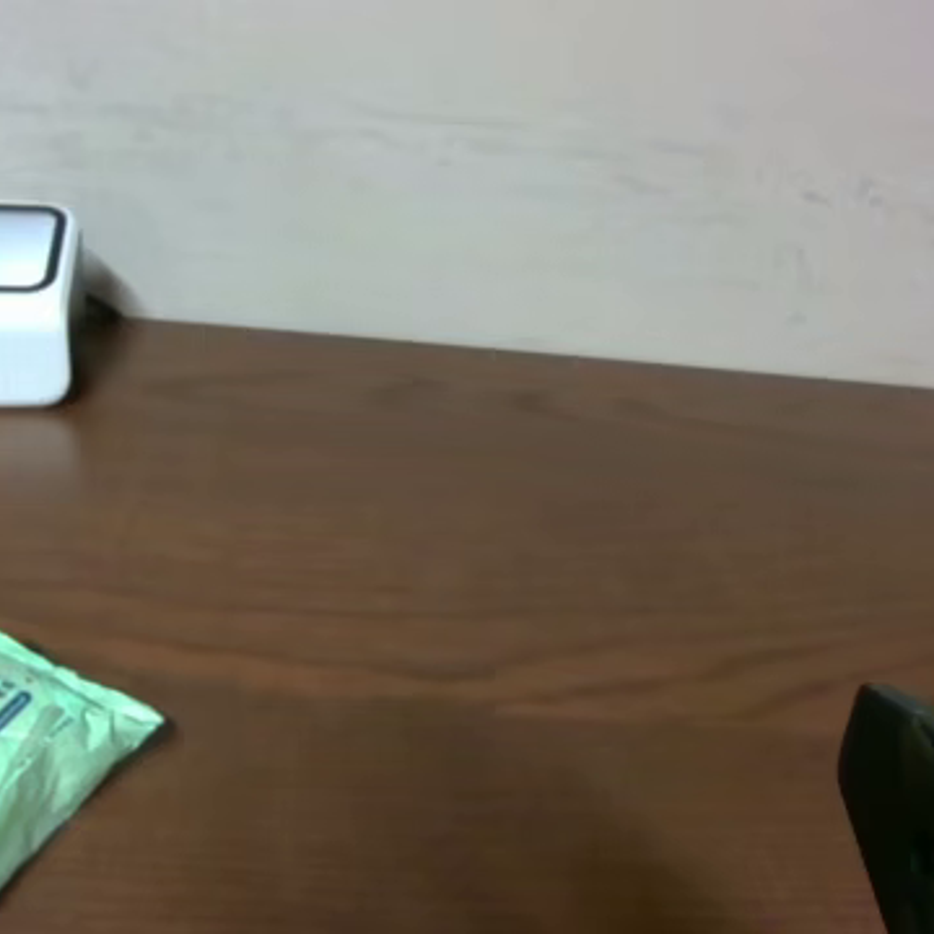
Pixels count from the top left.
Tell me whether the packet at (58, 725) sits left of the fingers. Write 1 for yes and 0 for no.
1

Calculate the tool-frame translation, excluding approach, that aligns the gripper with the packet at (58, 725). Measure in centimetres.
left: 10.8, then down: 11.0

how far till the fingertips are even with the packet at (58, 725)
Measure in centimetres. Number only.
12.9

